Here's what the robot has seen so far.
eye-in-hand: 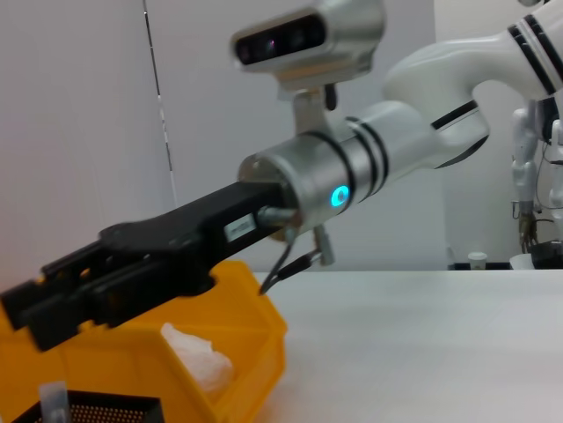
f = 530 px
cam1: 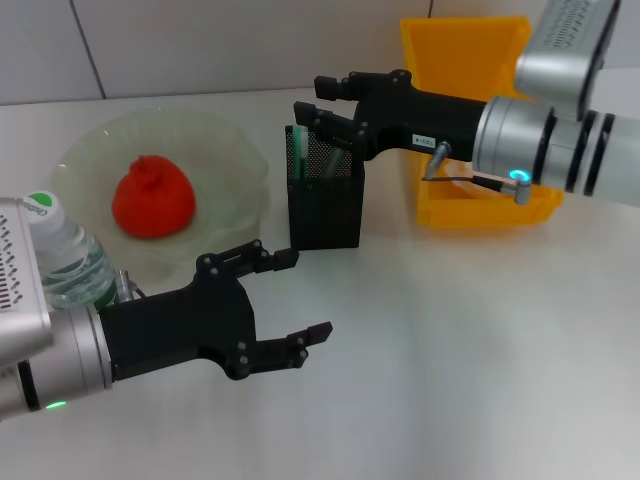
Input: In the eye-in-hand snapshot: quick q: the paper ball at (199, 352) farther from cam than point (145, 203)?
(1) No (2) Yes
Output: 1
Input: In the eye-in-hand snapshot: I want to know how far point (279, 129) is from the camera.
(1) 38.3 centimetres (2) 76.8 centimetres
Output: 2
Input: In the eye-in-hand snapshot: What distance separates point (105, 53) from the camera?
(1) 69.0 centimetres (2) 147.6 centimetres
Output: 1
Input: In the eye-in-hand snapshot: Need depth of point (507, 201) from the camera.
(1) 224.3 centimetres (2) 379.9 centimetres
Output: 1
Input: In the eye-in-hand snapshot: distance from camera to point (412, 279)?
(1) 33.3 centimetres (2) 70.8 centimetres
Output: 2
